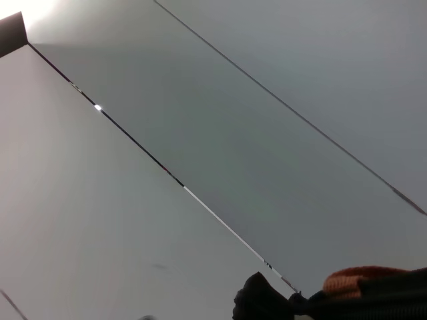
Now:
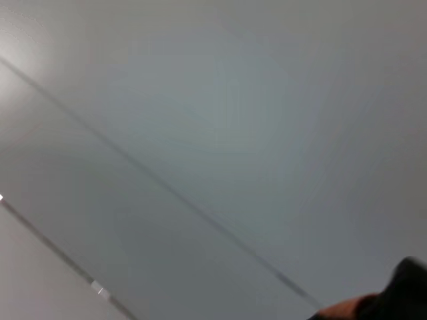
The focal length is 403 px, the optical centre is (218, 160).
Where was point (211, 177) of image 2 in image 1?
[320, 78]
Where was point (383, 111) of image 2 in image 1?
out of view
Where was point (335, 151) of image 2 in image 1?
out of view
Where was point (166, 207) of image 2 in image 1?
[263, 115]
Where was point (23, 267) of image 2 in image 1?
[121, 172]
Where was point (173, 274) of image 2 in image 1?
[267, 187]
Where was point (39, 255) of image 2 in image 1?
[134, 161]
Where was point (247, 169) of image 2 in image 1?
[368, 67]
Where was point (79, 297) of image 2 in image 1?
[173, 203]
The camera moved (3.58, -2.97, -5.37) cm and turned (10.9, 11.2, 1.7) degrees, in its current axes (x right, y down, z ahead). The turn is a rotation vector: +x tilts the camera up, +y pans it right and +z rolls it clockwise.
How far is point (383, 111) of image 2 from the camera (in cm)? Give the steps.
Same point in image 1: out of view, so can't triangulate
Depth by eye ≈ 43.7 cm
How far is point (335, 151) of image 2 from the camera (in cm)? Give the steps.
Same point in image 1: out of view, so can't triangulate
Depth by eye ≈ 48.5 cm
